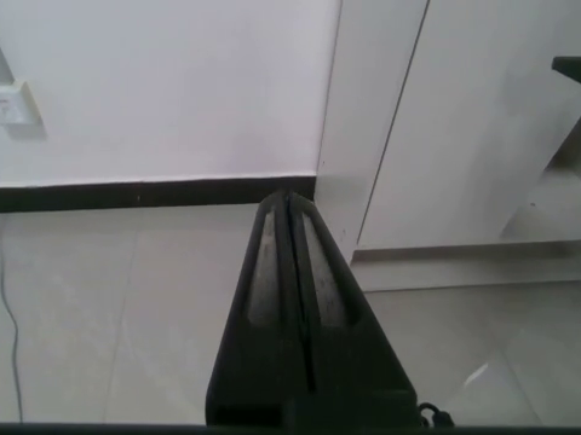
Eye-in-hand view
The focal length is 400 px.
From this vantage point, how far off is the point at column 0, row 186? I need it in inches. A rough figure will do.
Its depth is about 26 inches.
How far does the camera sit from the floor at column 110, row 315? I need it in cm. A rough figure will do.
It's 61 centimetres away.
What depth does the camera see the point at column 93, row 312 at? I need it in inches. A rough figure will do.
Depth: 24 inches.
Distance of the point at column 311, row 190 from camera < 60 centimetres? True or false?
False
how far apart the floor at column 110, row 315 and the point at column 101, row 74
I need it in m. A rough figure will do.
approx 0.38 metres
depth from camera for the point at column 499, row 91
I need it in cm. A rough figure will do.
Approximately 44 centimetres.
